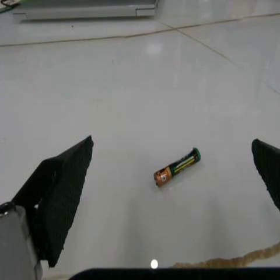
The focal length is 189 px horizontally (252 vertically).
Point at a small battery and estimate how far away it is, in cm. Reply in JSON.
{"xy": [176, 167], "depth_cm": 15.1}
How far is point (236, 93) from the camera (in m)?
0.205
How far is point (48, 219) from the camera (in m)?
0.072
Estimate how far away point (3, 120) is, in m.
0.216
